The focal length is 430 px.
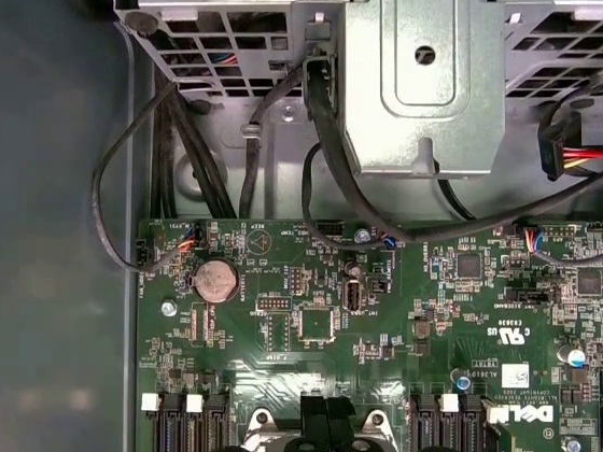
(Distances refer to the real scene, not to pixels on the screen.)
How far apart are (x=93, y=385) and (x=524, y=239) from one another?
206 millimetres

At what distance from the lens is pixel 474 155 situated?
12.8 centimetres

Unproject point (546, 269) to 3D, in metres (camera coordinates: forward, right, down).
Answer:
(0.207, 0.119, 0.021)

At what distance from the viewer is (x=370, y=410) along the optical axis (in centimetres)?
20.4

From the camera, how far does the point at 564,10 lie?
13.6 centimetres

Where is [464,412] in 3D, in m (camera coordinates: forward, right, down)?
(0.191, 0.074, 0.085)

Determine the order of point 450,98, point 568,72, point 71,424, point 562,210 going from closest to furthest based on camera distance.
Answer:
point 450,98 → point 71,424 → point 568,72 → point 562,210

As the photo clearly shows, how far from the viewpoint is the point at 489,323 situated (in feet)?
0.675

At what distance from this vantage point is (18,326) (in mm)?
125

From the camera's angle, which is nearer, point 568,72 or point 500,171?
point 568,72

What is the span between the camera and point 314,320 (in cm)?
20.7

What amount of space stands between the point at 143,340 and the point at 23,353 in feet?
0.268

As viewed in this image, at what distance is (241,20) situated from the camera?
0.473ft

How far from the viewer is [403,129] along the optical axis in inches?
5.03

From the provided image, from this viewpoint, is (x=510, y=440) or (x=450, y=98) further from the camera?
(x=510, y=440)

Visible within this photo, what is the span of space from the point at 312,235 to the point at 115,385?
0.377 feet

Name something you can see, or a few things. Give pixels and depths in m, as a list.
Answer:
- metal drive cage (412,67): 0.128 m

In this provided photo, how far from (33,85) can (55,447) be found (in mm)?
122
